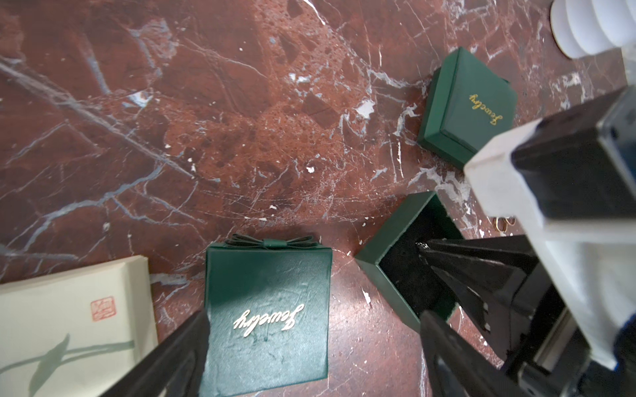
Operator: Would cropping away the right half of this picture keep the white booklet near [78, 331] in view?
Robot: yes
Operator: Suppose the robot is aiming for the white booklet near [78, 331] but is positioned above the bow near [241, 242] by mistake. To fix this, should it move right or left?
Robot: left
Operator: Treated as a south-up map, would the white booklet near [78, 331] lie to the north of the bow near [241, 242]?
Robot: yes
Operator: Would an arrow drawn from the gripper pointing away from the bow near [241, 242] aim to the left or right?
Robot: right
